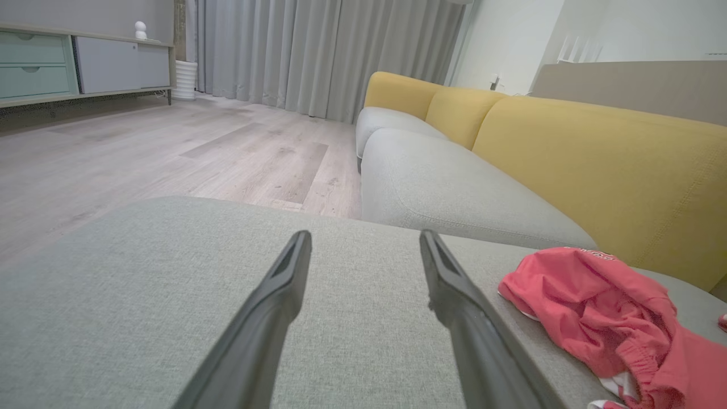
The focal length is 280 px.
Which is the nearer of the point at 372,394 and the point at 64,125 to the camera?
the point at 372,394

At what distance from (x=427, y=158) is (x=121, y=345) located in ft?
3.059

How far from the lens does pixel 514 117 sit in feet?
4.177

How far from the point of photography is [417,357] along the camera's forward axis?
0.223 meters

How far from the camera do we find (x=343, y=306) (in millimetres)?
256

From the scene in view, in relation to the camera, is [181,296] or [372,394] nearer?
[372,394]

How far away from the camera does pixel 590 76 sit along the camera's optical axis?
1.239 meters

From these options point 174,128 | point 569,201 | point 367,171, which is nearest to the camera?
point 569,201

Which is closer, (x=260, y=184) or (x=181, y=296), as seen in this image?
(x=181, y=296)

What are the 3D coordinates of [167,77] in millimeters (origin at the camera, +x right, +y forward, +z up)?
(-1648, 2280, 1176)

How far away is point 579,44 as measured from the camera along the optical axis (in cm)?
152.1

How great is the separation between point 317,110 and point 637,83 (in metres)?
3.063

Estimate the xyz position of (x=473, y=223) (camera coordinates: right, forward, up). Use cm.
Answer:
(24.9, 62.3, -1.5)

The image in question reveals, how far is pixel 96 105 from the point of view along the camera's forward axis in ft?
6.415

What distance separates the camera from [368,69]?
3.296 meters

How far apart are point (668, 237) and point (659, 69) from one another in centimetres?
75.8

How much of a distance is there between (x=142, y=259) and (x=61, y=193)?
1.090 m

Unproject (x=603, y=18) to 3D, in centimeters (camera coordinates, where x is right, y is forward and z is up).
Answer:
(134.9, 146.8, 111.5)

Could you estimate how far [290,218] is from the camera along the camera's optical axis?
1.314 feet

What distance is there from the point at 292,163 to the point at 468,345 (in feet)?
5.738

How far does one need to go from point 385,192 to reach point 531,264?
1.634ft

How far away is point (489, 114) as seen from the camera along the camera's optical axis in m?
1.501

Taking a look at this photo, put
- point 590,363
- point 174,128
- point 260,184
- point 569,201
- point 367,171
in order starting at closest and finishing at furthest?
point 590,363
point 569,201
point 367,171
point 260,184
point 174,128
